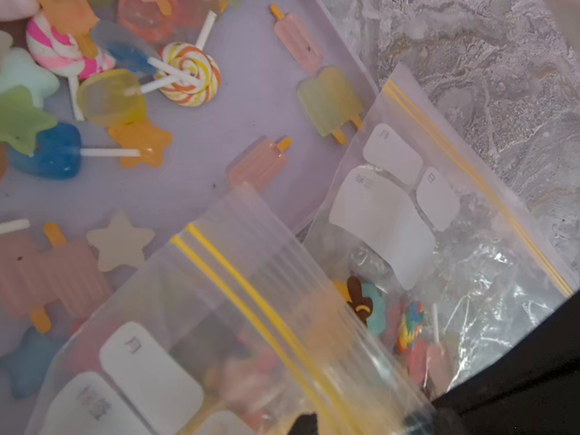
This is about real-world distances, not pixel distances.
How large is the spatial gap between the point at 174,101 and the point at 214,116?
0.056 feet

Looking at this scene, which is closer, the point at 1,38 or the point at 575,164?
the point at 1,38

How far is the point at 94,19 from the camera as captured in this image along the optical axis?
170 mm

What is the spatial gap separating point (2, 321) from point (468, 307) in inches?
7.93

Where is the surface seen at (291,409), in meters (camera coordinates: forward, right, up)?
(0.112, 0.001, -0.049)

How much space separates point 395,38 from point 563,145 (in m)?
0.161

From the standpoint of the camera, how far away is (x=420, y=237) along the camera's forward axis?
172 mm

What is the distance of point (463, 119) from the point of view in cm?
24.2

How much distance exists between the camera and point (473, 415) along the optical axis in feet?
0.300

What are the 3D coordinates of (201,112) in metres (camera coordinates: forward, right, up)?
(0.192, -0.038, 0.045)

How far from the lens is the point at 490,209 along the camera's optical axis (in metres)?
0.191

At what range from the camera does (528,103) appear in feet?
0.864

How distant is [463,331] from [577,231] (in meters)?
0.143

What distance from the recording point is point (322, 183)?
0.672 feet

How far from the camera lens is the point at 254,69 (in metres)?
0.202

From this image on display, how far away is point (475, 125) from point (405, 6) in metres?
0.086

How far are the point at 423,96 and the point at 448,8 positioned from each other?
0.099 meters

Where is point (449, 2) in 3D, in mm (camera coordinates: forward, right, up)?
(252, 110, 140)

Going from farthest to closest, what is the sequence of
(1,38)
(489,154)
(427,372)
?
(489,154)
(427,372)
(1,38)

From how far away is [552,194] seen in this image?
0.259 m

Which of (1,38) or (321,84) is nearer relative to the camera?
(1,38)

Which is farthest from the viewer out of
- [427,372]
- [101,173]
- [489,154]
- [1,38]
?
[489,154]

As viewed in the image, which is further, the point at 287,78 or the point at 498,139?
the point at 498,139
